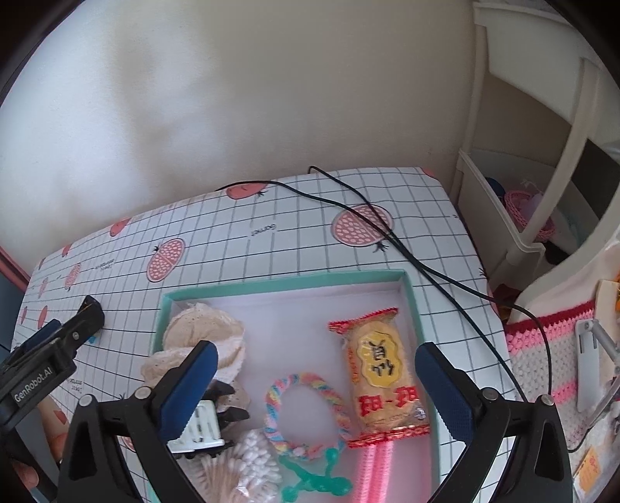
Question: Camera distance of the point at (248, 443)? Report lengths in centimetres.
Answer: Roughly 13.4cm.

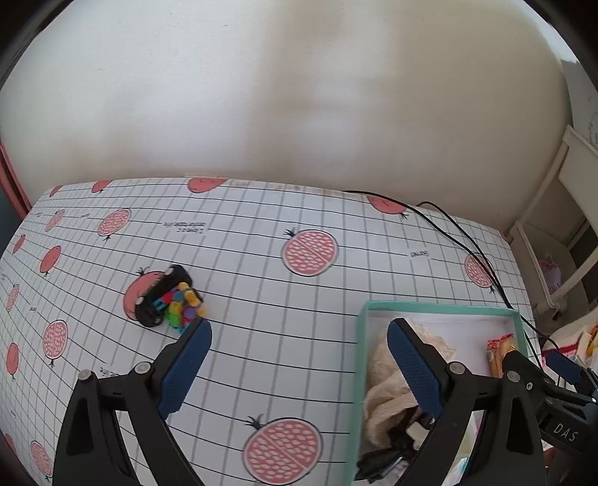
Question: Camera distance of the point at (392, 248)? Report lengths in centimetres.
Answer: Roughly 28.0cm.

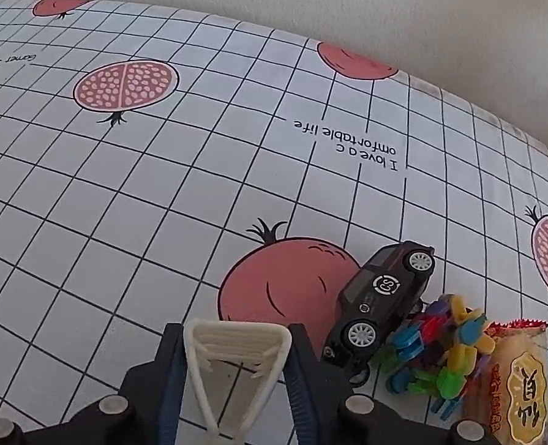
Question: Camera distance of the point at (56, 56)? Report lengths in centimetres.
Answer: Roughly 24.2cm.

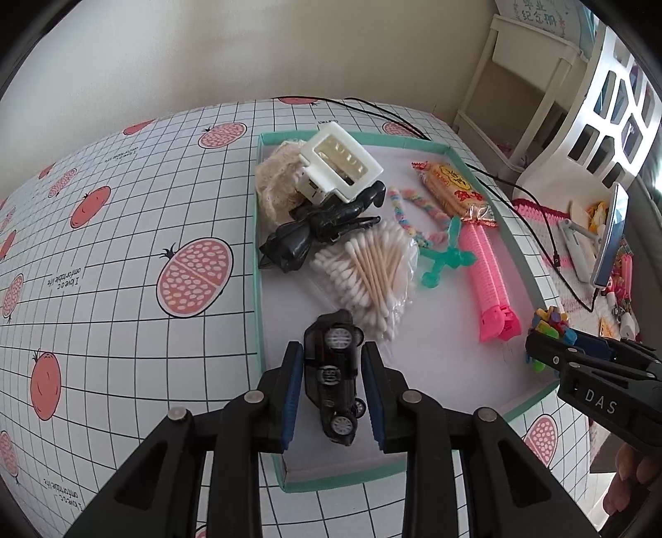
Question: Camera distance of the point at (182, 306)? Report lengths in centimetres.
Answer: Roughly 16.3cm.

